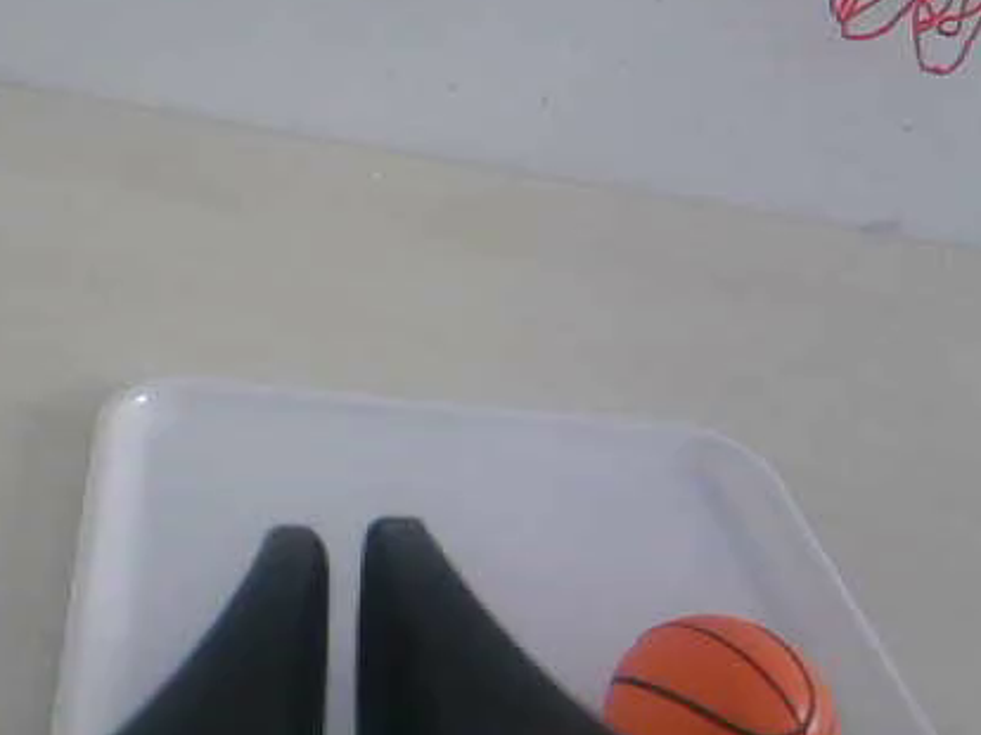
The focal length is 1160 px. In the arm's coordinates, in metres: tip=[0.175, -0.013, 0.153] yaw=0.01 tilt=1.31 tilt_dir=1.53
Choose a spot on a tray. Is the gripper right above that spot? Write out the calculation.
Tray: pixel (420, 449)
Where the gripper would land: below the picture
Offset right in the picture ~ 0.063 m
Offset up in the picture ~ 0.257 m
Picture right, in the arm's axes = (cos(yaw), sin(yaw)) = (cos(0.01), sin(0.01)) = (1.000, 0.010)
Picture up, in the arm's axes = (-sin(yaw), cos(yaw)) = (-0.010, 1.000)
Move = offset right * picture right + offset up * picture up = 0.063 * (1.000, 0.010) + 0.257 * (-0.010, 1.000) = (0.060, 0.258) m
Target = tip + move = (0.175, -0.013) + (0.060, 0.258) = (0.235, 0.245) m
Distance to move = sqrt(0.060**2 + 0.258**2) = 0.265 m
Lined up (within 0.02 m)? 0.265 >= 0.02, so no
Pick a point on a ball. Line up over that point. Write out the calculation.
Ball: pixel (726, 721)
Where the gripper would land: below the picture
Offset right in the picture ~ 0.118 m
Offset up in the picture ~ 0.103 m
Picture right, in the arm's axes = (cos(yaw), sin(yaw)) = (cos(0.01), sin(0.01)) = (1.000, 0.010)
Picture up, in the arm's axes = (-sin(yaw), cos(yaw)) = (-0.010, 1.000)
Move = offset right * picture right + offset up * picture up = 0.118 * (1.000, 0.010) + 0.103 * (-0.010, 1.000) = (0.117, 0.104) m
Target = tip + move = (0.175, -0.013) + (0.117, 0.104) = (0.292, 0.091) m
Distance to move = sqrt(0.117**2 + 0.104**2) = 0.157 m
Lined up already (within 0.02 m)? 0.157 >= 0.02, so no
